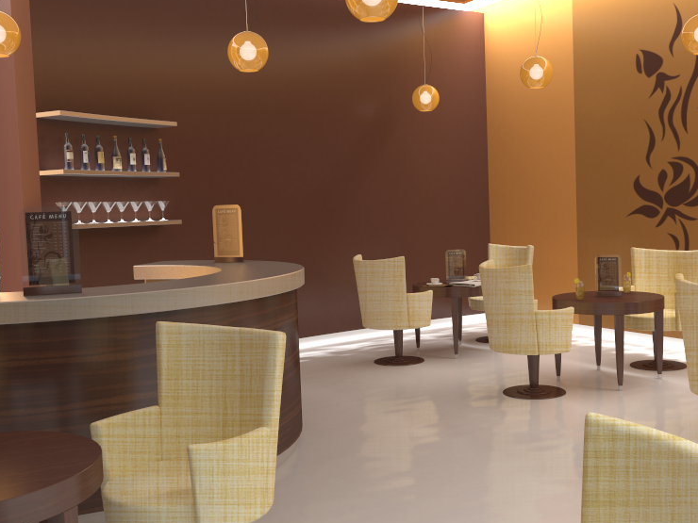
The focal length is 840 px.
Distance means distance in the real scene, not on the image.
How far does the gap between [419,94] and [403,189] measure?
46.9 inches

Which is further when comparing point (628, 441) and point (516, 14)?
point (516, 14)

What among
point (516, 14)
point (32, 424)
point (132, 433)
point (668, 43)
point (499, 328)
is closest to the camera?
point (132, 433)

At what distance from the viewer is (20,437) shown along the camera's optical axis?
10.0 ft

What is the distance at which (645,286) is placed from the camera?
7435 mm

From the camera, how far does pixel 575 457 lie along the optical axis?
470cm

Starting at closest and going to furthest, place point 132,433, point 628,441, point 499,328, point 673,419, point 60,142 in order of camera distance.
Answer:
point 628,441, point 132,433, point 673,419, point 499,328, point 60,142

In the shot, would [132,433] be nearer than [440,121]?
Yes

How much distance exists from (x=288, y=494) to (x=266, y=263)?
1.91 m

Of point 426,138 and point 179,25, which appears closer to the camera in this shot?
point 179,25

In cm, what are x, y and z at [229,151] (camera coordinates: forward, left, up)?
(827, 117, 108)

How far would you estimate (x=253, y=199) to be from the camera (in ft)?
27.8

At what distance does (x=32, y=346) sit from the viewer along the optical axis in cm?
383

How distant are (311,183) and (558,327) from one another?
3760 millimetres

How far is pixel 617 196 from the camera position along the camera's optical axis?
27.8 feet

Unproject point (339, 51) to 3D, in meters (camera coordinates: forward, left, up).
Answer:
(9.13, 0.11, 2.30)

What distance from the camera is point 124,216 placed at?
7344 mm

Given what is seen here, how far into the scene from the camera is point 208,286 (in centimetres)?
418

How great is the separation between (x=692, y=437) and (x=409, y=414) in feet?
6.16

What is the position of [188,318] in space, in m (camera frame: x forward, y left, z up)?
(4.15, 0.79, -0.28)

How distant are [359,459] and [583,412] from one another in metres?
1.76

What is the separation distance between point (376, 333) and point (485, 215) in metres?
2.06

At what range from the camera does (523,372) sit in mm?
7121
